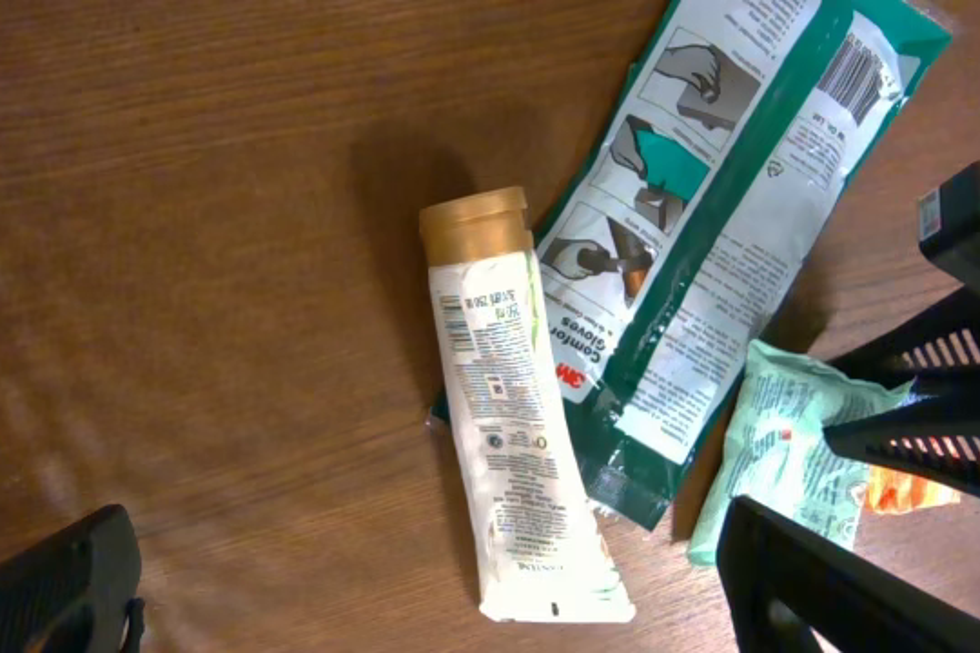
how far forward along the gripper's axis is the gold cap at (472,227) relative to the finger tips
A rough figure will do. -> 16 centimetres
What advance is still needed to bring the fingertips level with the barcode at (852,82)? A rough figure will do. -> 25 centimetres
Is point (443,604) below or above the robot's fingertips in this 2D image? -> below
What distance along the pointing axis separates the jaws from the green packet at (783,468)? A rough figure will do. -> 17 centimetres
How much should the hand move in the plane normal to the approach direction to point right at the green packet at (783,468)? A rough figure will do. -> 18 centimetres right, 12 centimetres down
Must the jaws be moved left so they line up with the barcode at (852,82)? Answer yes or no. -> no
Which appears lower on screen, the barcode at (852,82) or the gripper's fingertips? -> the gripper's fingertips
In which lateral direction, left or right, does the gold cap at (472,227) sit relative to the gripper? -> right
